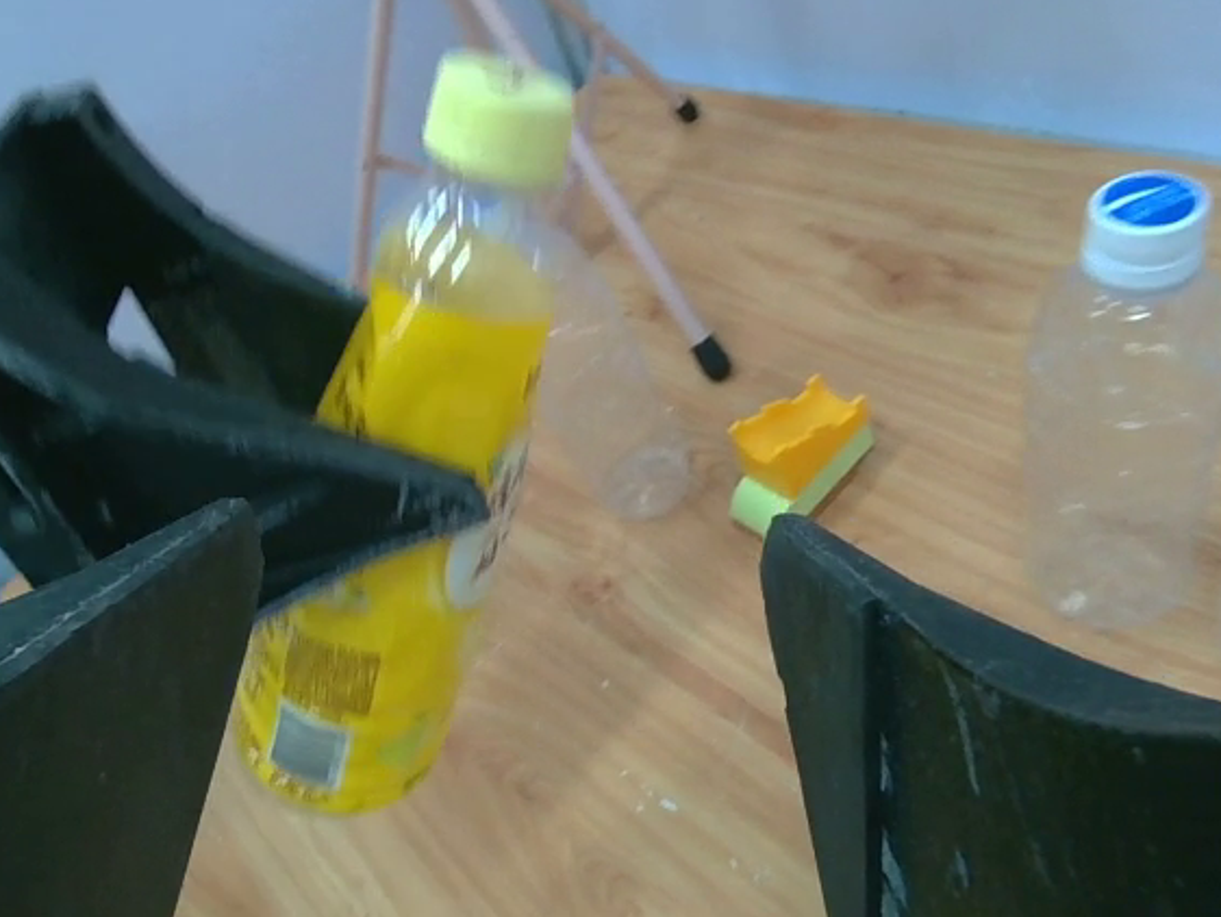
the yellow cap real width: 2.9 cm.
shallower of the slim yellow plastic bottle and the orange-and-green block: The slim yellow plastic bottle.
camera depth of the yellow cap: 18.3 cm.
